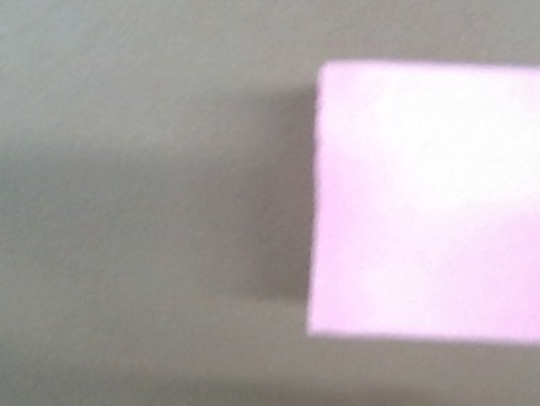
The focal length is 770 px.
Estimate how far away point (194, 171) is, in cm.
22.6
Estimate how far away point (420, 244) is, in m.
0.162
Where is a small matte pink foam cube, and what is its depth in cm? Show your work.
Position in the image: (463, 175)
Opposite edges: (458, 338), (469, 65)
Span in the image = sqrt((469 - 458)^2 + (338 - 65)^2) = 273 px
Real span: about 5.7 cm
Distance = focal length * real span / span in the image = 770 * 5.7 / 273 = 16.1 cm
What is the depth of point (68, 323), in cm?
23.5
